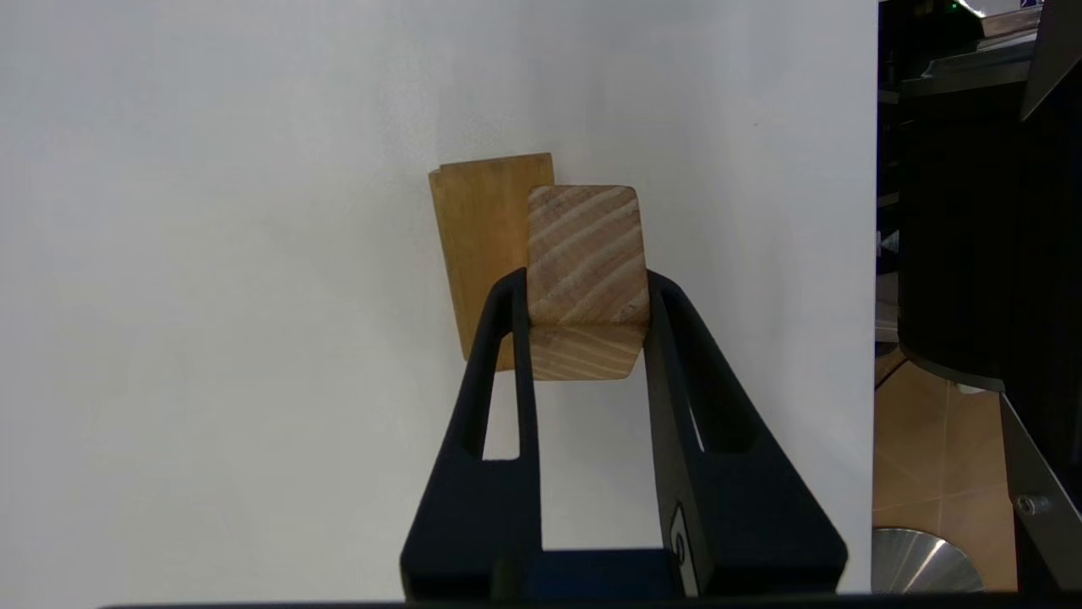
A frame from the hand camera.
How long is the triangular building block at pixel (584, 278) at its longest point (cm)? 4.6 cm
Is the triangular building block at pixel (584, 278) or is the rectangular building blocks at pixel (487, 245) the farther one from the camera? the rectangular building blocks
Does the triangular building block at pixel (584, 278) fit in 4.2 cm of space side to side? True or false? true
